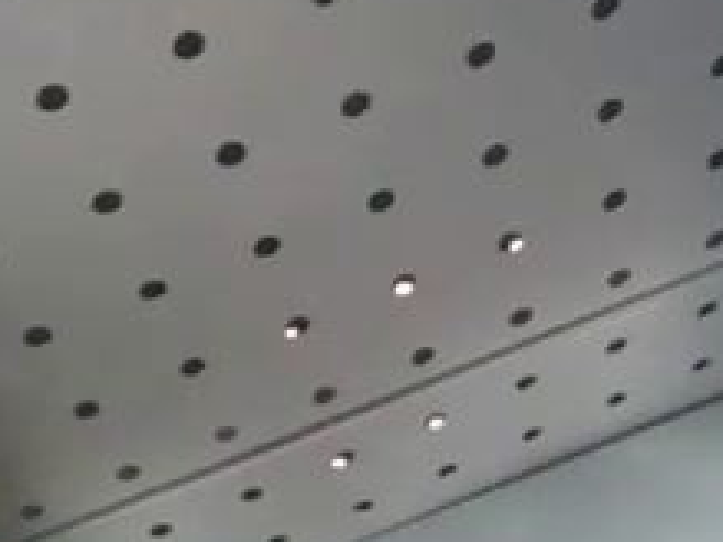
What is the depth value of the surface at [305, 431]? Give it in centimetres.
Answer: 26.9 centimetres
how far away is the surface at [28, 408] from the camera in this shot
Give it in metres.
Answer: 0.231 metres
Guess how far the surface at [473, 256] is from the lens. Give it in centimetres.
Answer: 24.8 centimetres
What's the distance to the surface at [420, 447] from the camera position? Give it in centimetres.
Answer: 28.7 centimetres
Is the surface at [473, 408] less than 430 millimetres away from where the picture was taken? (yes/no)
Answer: yes
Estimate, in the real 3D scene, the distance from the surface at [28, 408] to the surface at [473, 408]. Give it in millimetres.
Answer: 115 millimetres
